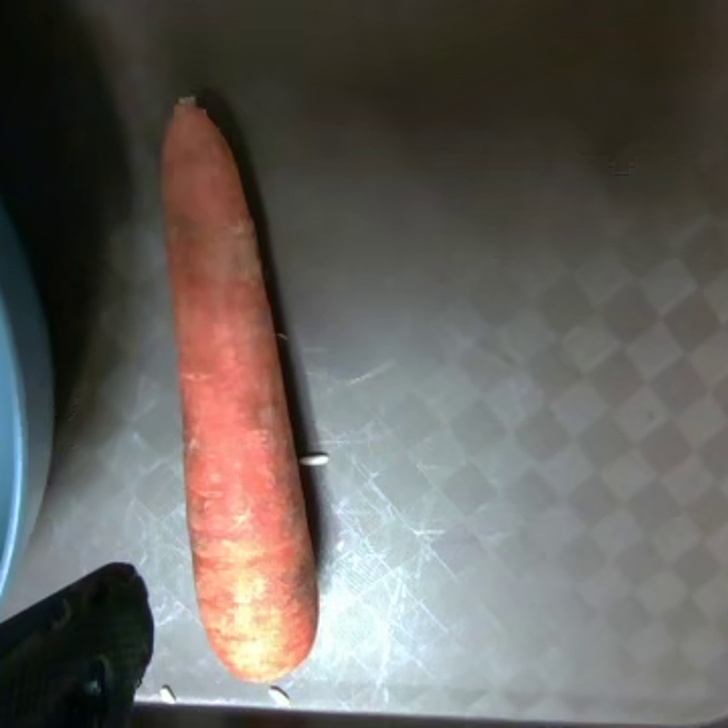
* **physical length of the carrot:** 13.2 centimetres
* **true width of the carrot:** 2.2 centimetres
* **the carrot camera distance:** 14.7 centimetres
